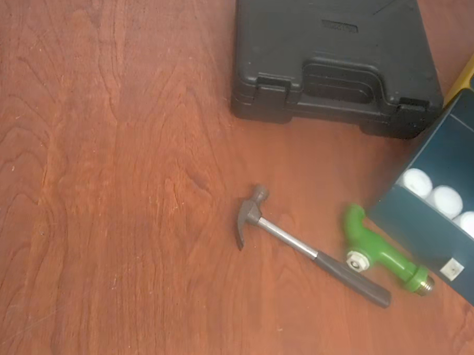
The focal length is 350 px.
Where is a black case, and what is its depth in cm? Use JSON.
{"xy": [332, 45], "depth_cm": 38.9}
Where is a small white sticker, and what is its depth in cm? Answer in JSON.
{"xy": [451, 270], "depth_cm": 33.8}
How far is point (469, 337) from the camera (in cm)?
34.6
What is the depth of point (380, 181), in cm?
40.2
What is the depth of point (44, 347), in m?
0.294
